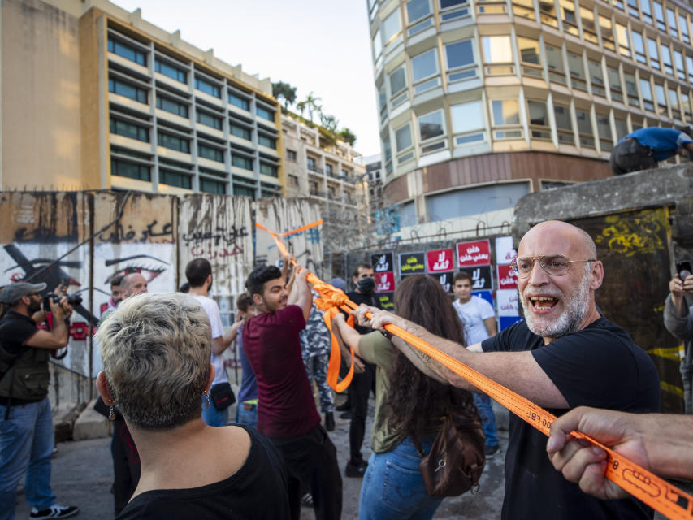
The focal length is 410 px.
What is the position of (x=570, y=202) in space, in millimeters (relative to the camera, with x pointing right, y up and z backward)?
(2696, 688, -4758)

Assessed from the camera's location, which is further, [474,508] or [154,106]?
[154,106]

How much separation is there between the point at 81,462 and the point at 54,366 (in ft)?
7.80

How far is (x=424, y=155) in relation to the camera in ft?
63.5

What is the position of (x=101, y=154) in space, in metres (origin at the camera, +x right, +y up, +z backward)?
(-20.34, 8.78, -34.67)

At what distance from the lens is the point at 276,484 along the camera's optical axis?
4.98ft

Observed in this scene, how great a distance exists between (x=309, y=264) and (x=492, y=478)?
5476 mm

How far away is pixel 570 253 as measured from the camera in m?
1.71

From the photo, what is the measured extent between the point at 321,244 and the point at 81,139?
35994 mm

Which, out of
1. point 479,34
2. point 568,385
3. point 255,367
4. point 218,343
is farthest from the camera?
point 479,34

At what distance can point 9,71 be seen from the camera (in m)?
31.1

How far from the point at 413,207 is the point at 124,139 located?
95.5ft

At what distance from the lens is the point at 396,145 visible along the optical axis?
21.0 meters

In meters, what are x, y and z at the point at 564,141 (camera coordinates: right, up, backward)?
(10.28, 5.58, -18.69)

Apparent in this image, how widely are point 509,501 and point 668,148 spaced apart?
200 inches

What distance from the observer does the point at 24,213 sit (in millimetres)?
7199

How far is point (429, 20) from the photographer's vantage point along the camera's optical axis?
1908cm

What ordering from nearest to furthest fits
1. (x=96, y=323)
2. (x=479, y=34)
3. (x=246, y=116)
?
1. (x=96, y=323)
2. (x=479, y=34)
3. (x=246, y=116)

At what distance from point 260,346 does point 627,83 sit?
86.7 feet

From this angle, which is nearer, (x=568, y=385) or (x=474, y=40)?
(x=568, y=385)

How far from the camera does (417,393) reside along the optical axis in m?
2.42

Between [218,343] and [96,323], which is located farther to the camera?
[96,323]

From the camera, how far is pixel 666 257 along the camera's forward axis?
420 centimetres
